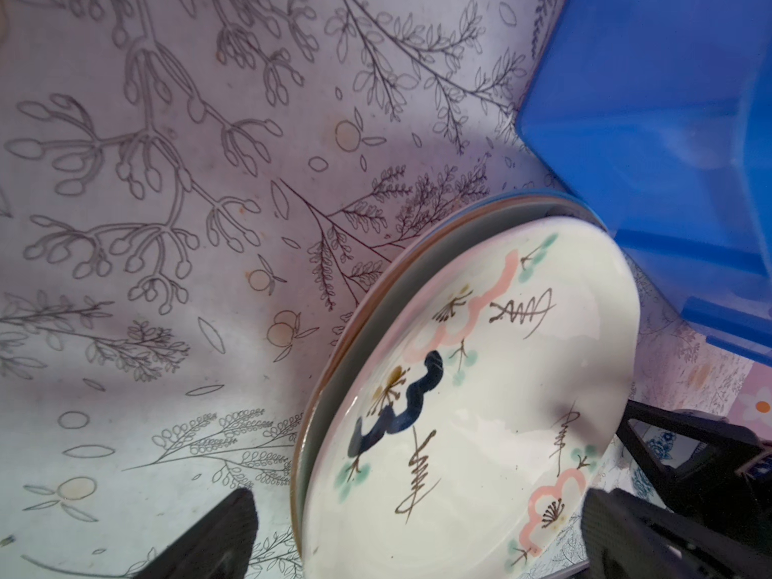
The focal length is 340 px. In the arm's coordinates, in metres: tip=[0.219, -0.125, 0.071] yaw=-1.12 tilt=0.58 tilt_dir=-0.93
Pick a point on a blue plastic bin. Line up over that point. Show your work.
Blue plastic bin: at (746, 177)
Where the gripper would land: (373, 447)
Gap right in the picture ≈ 0.086 m
Gap up in the picture ≈ 0.081 m
Picture right, in the arm's axes = (cos(yaw), sin(yaw)) = (cos(-1.12), sin(-1.12)) = (0.436, -0.900)
Picture up, in the arm's axes = (-sin(yaw), cos(yaw)) = (0.900, 0.436)
Move = gap right × picture right + gap up × picture up = 0.086 × (0.436, -0.900) + 0.081 × (0.900, 0.436) = (0.110, -0.042) m
Target = tip + move = (0.219, -0.125) + (0.110, -0.042) = (0.329, -0.167) m
Length of the move = √(0.110² + (-0.042)²) = 0.118 m
Lined up already (within 0.02 m)? 0.118 ≥ 0.02, so no
